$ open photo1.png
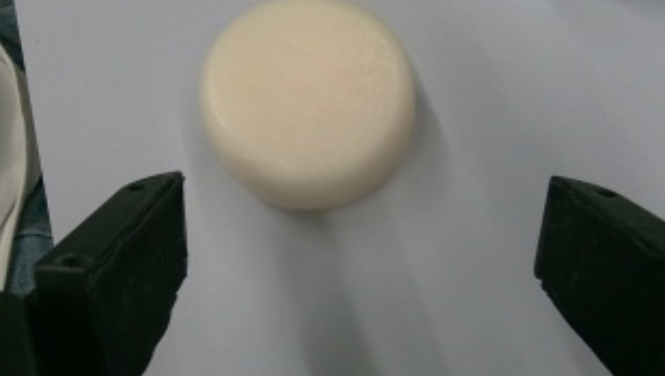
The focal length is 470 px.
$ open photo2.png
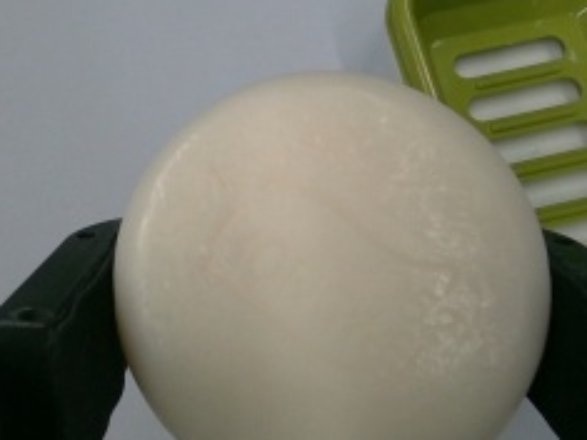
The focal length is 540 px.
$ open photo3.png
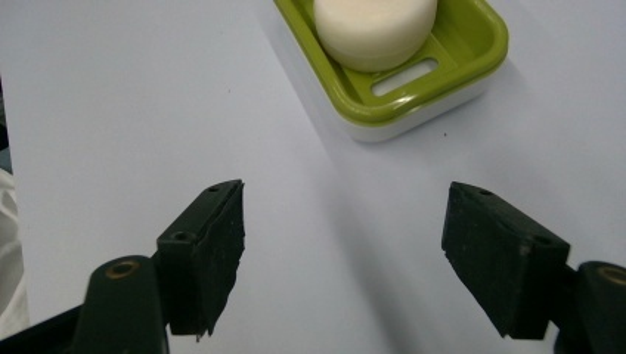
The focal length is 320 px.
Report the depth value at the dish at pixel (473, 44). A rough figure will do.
About 17 cm.
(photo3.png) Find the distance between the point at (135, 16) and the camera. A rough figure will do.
About 25 cm.
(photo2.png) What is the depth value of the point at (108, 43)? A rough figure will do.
About 21 cm.
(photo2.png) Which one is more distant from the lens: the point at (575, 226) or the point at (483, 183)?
The point at (575, 226).
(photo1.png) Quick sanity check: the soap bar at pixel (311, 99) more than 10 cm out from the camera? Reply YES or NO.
YES.
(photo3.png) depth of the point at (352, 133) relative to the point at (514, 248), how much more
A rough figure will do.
About 10 cm.
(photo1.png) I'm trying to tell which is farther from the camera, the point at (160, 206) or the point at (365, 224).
The point at (365, 224).
